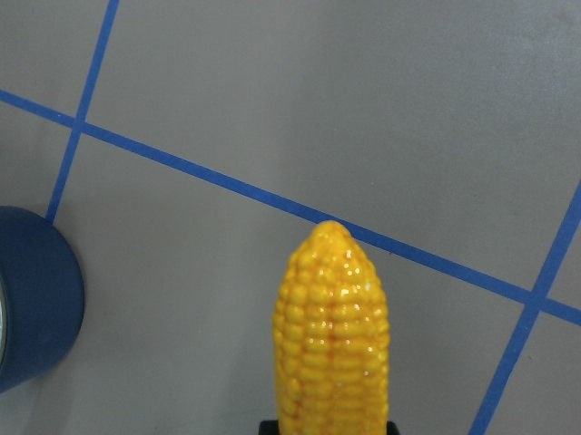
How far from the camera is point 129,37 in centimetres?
36.2

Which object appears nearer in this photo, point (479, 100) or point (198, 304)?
point (479, 100)

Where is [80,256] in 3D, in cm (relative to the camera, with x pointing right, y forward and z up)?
(-19.0, 37.9, -3.6)

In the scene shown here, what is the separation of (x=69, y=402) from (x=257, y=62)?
349 millimetres

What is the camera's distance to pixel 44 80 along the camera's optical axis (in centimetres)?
38.3

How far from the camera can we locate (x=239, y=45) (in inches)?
13.34

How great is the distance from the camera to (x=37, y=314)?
1.057 feet

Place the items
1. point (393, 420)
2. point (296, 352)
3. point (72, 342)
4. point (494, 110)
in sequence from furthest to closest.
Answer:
point (72, 342) > point (393, 420) > point (494, 110) > point (296, 352)

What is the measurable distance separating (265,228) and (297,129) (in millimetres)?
83

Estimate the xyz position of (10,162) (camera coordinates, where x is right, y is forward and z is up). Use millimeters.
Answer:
(-265, 394, 51)

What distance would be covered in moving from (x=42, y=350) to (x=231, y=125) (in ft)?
0.777

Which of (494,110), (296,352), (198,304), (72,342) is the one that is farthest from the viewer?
(72,342)

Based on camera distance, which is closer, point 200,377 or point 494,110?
point 494,110

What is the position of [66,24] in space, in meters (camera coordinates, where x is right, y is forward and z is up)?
(-0.202, 0.376, 0.174)

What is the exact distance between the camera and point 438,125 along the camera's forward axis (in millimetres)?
305

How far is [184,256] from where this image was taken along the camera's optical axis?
0.354 metres

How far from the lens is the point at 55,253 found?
358 mm

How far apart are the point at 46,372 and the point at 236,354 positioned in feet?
0.633

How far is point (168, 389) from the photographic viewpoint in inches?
14.22

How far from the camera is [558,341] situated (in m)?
0.290

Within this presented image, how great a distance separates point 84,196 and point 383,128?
266 mm

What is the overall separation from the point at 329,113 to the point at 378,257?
0.117m

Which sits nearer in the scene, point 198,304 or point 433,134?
point 433,134
